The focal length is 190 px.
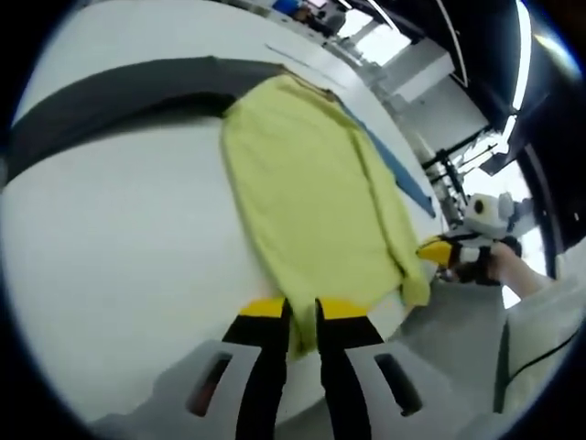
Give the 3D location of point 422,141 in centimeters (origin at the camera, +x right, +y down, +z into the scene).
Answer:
(146.8, -89.2, 189.6)

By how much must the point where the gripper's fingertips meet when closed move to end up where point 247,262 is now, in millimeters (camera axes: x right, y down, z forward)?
(-31, -21, -6)

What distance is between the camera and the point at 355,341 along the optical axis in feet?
0.213

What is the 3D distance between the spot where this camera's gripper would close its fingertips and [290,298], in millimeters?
8

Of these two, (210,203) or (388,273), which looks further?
(388,273)

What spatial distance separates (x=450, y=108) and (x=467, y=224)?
4.996 metres

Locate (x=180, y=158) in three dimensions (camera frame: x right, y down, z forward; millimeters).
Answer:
(-86, -41, 115)

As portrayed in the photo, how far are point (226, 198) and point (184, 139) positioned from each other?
6.0 centimetres

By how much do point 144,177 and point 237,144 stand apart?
3.20 inches

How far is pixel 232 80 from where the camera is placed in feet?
0.591

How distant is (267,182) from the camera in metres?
0.151

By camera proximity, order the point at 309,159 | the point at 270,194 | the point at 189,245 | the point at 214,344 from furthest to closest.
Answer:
the point at 309,159
the point at 270,194
the point at 189,245
the point at 214,344

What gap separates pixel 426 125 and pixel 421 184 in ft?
14.861

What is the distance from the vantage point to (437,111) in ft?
10.898

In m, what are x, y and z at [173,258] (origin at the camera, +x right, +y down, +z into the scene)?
(-0.071, 0.024, 0.090)

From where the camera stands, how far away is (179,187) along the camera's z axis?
108 millimetres

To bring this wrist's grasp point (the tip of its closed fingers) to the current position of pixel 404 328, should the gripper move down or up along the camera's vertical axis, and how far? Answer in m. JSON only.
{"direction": "down", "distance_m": 0.127}

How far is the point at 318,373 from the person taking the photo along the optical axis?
0.353ft

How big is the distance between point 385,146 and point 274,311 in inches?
19.00

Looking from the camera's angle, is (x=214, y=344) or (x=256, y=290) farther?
(x=256, y=290)

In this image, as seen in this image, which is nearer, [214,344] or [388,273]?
[214,344]

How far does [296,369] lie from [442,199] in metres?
2.363

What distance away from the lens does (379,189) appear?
0.272 metres

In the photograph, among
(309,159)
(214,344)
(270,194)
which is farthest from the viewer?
(309,159)

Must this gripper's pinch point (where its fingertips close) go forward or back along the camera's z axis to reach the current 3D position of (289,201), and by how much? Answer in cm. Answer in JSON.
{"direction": "forward", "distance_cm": 3.4}

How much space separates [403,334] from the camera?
22.7 cm

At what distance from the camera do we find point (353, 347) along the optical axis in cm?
6.1
